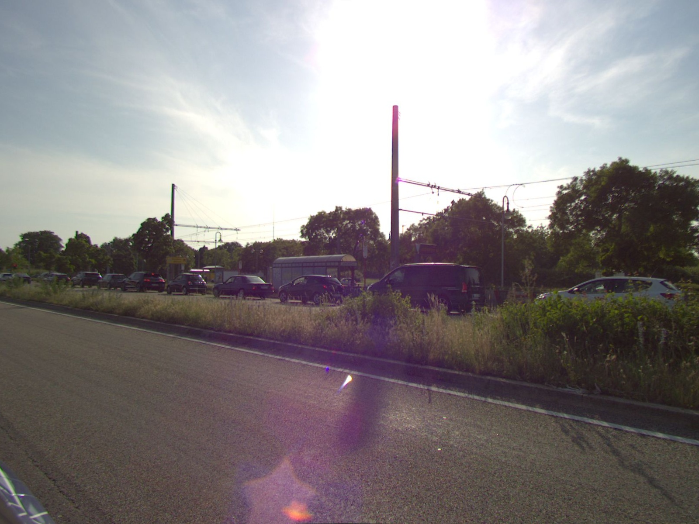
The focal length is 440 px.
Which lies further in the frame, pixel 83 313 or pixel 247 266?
pixel 247 266

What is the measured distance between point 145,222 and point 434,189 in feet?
98.7

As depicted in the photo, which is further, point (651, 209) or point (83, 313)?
point (651, 209)

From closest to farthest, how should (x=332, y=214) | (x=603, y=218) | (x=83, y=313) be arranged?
(x=83, y=313) → (x=603, y=218) → (x=332, y=214)

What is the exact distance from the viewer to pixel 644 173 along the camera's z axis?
27.4m

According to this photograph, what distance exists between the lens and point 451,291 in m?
16.2

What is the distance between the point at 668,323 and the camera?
5371mm

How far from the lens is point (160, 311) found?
1138 cm

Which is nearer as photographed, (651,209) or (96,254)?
(651,209)

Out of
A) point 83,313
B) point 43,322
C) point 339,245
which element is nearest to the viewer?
point 43,322

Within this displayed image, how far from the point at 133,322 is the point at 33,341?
254cm

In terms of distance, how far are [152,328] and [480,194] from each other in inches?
1257

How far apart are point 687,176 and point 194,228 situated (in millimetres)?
46506

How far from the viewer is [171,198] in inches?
1985

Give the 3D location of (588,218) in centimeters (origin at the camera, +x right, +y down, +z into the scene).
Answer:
(1550, -278, 2827)

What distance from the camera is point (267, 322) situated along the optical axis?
8881 millimetres

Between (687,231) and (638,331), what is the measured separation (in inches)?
1076

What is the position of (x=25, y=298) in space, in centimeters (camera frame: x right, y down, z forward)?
(-1489, 164, 2006)

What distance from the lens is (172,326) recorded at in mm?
10367

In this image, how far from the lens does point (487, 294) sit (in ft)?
62.0

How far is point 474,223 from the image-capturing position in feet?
122

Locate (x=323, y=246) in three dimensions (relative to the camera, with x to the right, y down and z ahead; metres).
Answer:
(-3.35, -1.94, 56.49)

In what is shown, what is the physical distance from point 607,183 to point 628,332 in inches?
987
